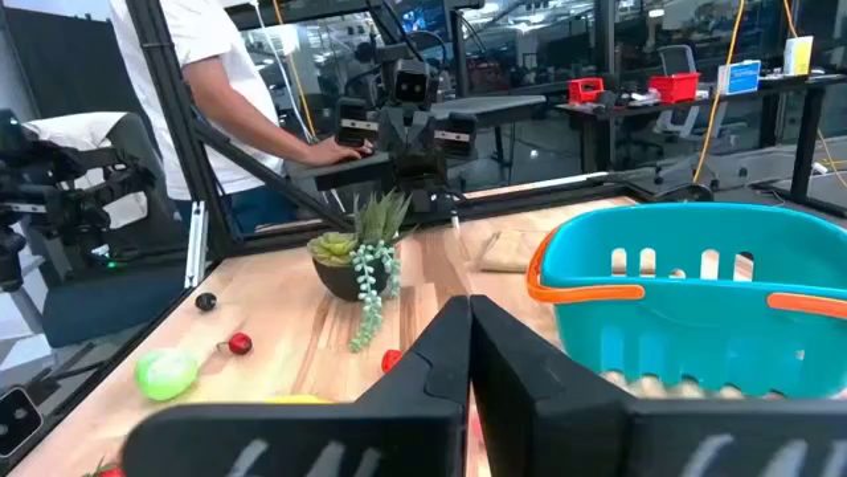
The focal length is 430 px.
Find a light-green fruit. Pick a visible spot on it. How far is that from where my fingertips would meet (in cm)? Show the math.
Where the fingertips would meet: at (473, 312), depth: about 10.9 cm
Light-green fruit: at (166, 366), depth: about 38.8 cm
Ahead = object depth - fingertip depth = 38.8 - 10.9 = 27.9 cm
Right of the fingertips: about -25.3 cm
Down from the fingertips: about 9.7 cm
Straight-line distance = sqrt(ahead^2 + right^2 + down^2) = sqrt(27.9^2 + (-25.3)^2 + 9.7^2) = 38.9 cm
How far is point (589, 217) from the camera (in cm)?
42.0
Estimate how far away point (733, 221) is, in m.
0.377
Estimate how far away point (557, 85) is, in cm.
316.0
